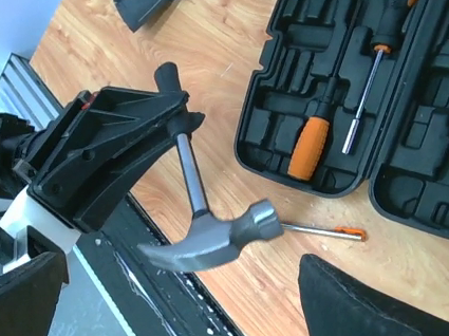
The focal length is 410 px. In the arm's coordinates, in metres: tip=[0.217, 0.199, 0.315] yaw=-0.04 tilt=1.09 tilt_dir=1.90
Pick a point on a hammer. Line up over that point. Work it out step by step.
Hammer: pixel (214, 241)
Where the gripper would land: (364, 259)
Offset right in the image: about -0.014 m
Offset up in the image: about 0.009 m
Image right, in the arm's axes = (cos(yaw), sin(yaw)) = (cos(-0.04), sin(-0.04)) = (0.999, -0.040)
Image up, in the arm's axes = (-sin(yaw), cos(yaw)) = (0.040, 0.999)
Move = offset right * image right + offset up * image up = -0.014 * (0.999, -0.040) + 0.009 * (0.040, 0.999) = (-0.014, 0.010) m
Target = tip + move = (0.217, 0.199) + (-0.014, 0.010) = (0.203, 0.209) m
Length of the move = sqrt((-0.014)^2 + 0.010^2) = 0.017 m
Lined up already (within 0.02 m)? 0.017 < 0.02, so yes
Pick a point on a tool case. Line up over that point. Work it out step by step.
Tool case: pixel (430, 153)
Where the gripper would land: (364, 259)
Offset right in the image: about 0.063 m
Offset up in the image: about 0.090 m
Image right, in the arm's axes = (cos(yaw), sin(yaw)) = (cos(-0.04), sin(-0.04)) = (0.999, -0.040)
Image up, in the arm's axes = (-sin(yaw), cos(yaw)) = (0.040, 0.999)
Move = offset right * image right + offset up * image up = 0.063 * (0.999, -0.040) + 0.090 * (0.040, 0.999) = (0.067, 0.087) m
Target = tip + move = (0.217, 0.199) + (0.067, 0.087) = (0.284, 0.286) m
Length of the move = sqrt(0.067^2 + 0.087^2) = 0.110 m
Lined up already (within 0.02 m)? 0.110 >= 0.02, so no
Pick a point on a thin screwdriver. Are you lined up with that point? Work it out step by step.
Thin screwdriver: pixel (395, 14)
Where the gripper would land: (364, 259)
Offset right in the image: about 0.043 m
Offset up in the image: about 0.221 m
Image right, in the arm's axes = (cos(yaw), sin(yaw)) = (cos(-0.04), sin(-0.04)) = (0.999, -0.040)
Image up, in the arm's axes = (-sin(yaw), cos(yaw)) = (0.040, 0.999)
Move = offset right * image right + offset up * image up = 0.043 * (0.999, -0.040) + 0.221 * (0.040, 0.999) = (0.052, 0.219) m
Target = tip + move = (0.217, 0.199) + (0.052, 0.219) = (0.269, 0.418) m
Length of the move = sqrt(0.052^2 + 0.219^2) = 0.225 m
Lined up (within 0.02 m)? 0.225 >= 0.02, so no
